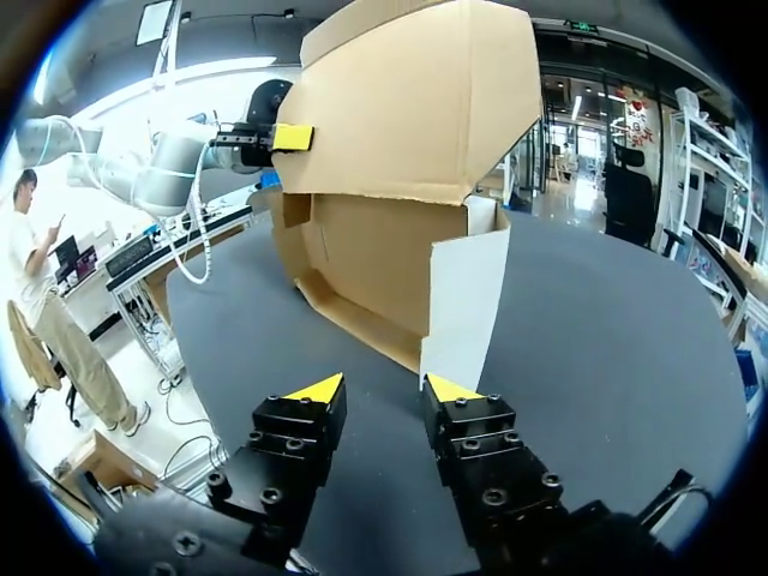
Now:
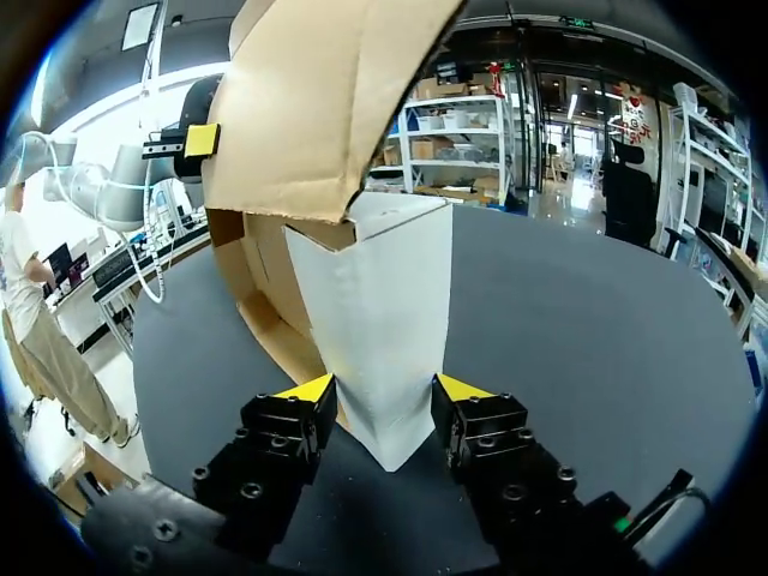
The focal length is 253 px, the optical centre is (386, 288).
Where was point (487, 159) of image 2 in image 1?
hidden
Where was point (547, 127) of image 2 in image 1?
[551, 128]
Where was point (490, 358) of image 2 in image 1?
[508, 318]
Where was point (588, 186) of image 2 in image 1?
[591, 187]
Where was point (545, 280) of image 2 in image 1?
[547, 266]
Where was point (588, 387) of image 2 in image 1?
[582, 340]
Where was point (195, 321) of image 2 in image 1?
[243, 298]
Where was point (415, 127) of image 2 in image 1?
hidden
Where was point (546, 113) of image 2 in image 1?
[550, 114]
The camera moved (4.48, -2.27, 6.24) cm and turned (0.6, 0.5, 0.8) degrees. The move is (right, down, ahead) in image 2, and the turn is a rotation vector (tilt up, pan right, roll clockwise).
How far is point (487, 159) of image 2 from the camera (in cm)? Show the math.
Same point in image 1: hidden, so can't triangulate
Estimated depth ≈ 223.9 cm
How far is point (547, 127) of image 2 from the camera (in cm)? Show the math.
Same point in image 1: (551, 128)
Lens distortion: too large to triangulate
Estimated depth ≈ 377.3 cm
